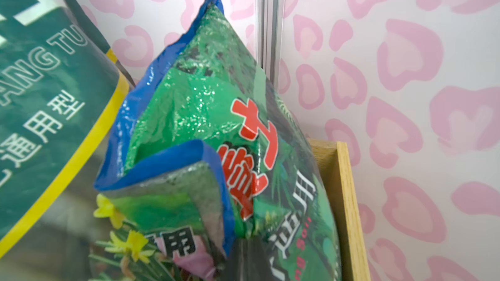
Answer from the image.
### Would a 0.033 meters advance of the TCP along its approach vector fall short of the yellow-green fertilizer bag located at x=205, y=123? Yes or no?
no

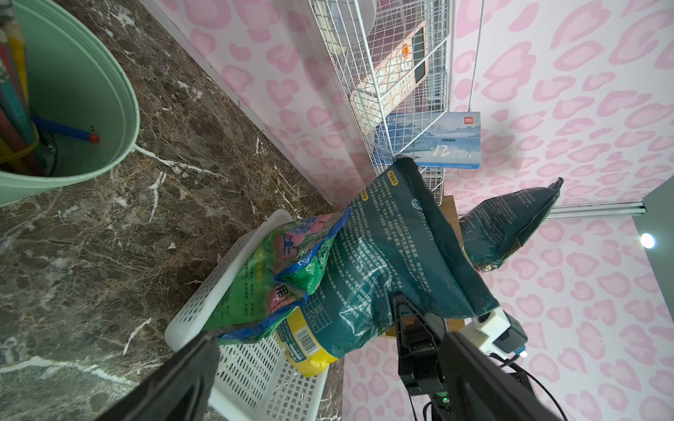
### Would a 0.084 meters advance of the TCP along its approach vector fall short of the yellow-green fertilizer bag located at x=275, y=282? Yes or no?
yes

